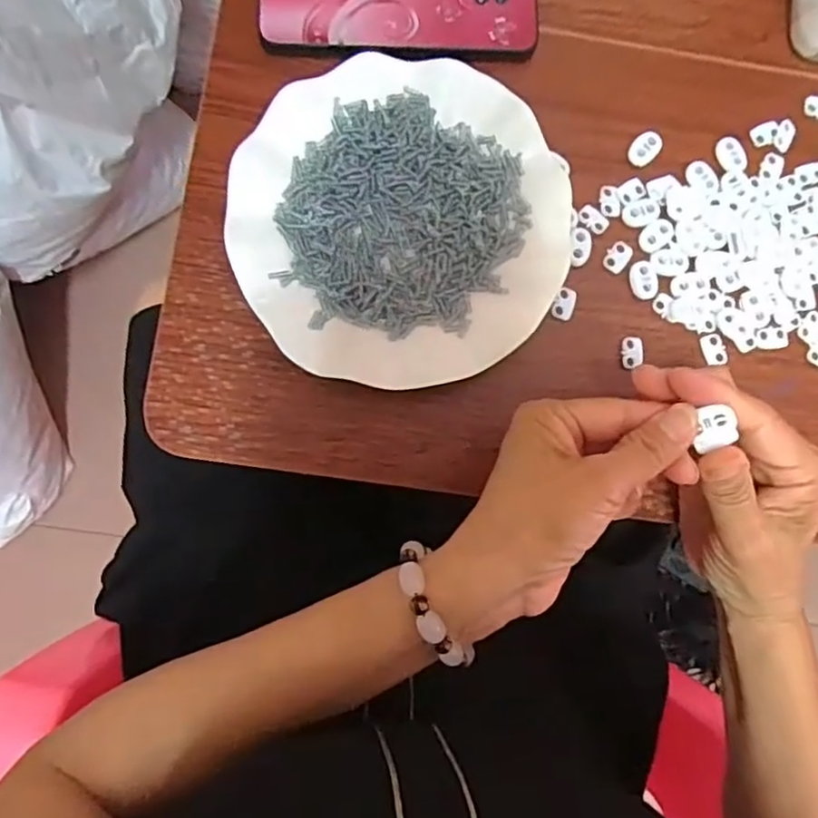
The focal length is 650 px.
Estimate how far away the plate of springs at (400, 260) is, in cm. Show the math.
Opposite edges: (223, 225), (571, 225)
True size ≈ 19.6 cm
Size in the image = 571 - 223 = 348 px
Depth = focal length * true size / size in the image = 650 * 19.6 / 348 = 36.6 cm
